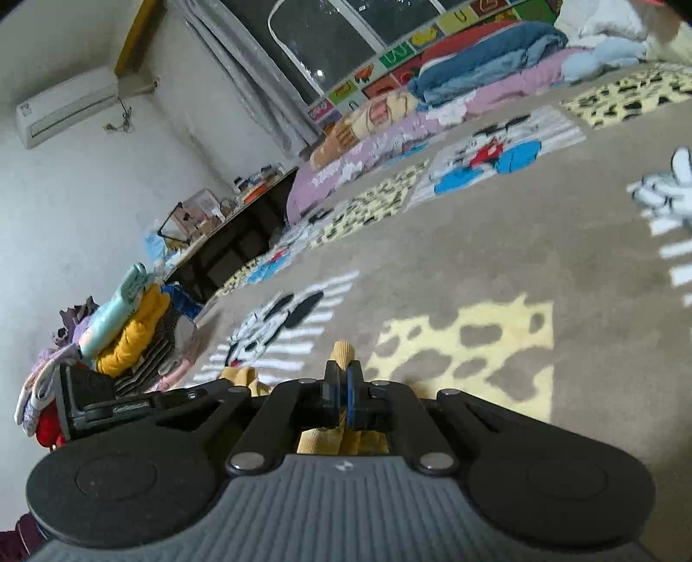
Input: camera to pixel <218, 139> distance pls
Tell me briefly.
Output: Estimated at 2.0 metres.
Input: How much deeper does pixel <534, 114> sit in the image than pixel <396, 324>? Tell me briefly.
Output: About 0.2 metres further away.
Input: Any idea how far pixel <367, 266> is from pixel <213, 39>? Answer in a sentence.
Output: I'd say 1.9 metres.
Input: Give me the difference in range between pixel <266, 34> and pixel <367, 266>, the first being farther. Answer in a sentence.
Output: My estimate is 0.9 metres.
